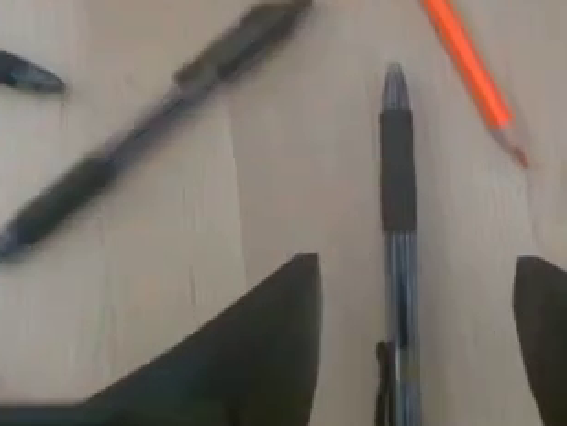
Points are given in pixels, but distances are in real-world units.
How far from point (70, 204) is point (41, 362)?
0.172ft

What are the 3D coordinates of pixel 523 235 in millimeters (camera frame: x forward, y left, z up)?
(180, -75, -7)

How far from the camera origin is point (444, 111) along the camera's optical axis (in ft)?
0.62

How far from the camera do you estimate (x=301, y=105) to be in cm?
20.0

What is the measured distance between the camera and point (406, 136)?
0.617 feet

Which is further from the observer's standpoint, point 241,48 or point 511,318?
point 241,48

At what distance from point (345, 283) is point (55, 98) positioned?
11.9 centimetres

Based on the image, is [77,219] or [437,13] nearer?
[437,13]

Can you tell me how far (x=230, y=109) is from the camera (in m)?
0.20

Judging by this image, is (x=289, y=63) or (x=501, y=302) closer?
(x=501, y=302)

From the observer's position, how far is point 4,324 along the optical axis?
0.21 meters

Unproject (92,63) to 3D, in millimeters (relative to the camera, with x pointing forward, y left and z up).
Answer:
(217, 65, 52)

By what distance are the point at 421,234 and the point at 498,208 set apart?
0.03m

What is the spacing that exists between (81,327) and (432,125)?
13.2 centimetres

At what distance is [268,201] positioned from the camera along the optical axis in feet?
0.65

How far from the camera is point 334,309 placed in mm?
191

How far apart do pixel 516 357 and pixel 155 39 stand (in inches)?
6.27

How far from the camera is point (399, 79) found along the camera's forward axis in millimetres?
191

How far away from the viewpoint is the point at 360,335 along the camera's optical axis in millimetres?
188

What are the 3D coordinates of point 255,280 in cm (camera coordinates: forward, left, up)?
(19.7, 0.8, -2.1)

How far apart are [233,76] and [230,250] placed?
5.9 cm
